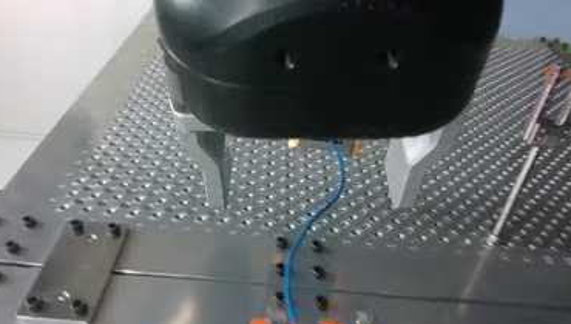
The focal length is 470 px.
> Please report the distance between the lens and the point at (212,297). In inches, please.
I'd say 13.6 inches.
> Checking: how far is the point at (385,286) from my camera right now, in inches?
About 14.7 inches.
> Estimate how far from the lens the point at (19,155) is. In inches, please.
Around 63.2 inches.
